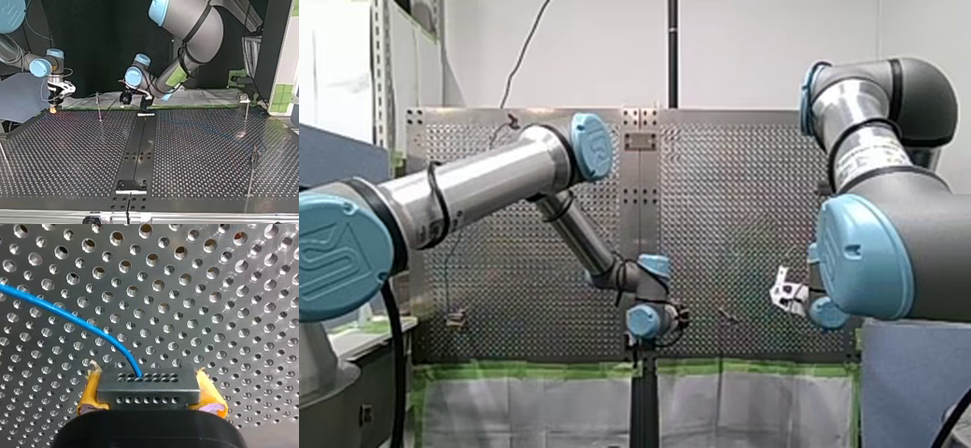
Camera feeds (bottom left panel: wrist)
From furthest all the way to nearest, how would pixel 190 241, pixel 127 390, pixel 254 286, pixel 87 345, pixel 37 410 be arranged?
1. pixel 37 410
2. pixel 87 345
3. pixel 254 286
4. pixel 190 241
5. pixel 127 390

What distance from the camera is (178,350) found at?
0.820 feet

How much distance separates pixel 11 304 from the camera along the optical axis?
22.1cm

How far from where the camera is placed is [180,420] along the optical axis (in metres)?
0.082

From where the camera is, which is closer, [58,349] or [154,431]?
[154,431]

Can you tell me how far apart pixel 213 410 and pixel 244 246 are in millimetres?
129

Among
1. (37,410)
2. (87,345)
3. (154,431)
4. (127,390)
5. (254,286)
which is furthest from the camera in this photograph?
(37,410)

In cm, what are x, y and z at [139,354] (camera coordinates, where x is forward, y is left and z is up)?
(25.2, 0.9, -1.6)

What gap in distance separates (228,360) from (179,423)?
0.187 m

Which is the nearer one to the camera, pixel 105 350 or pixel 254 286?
pixel 254 286

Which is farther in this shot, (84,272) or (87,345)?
(87,345)

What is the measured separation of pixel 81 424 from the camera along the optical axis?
3.19 inches

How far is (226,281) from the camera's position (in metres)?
0.215

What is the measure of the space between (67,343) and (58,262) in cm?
7.4

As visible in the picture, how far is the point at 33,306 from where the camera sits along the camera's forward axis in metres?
0.222

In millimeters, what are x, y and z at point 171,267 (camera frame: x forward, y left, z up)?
(207, -16, 50)

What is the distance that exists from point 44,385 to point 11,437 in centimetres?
10.8

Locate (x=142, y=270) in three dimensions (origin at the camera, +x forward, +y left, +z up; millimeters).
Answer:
(205, 5, 48)

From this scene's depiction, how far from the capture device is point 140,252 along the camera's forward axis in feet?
0.649

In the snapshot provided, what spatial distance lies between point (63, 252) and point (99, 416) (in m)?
0.153

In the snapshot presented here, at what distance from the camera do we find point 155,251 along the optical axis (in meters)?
0.198

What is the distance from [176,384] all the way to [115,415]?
0.040 metres

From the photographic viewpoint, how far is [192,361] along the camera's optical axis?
0.846 feet
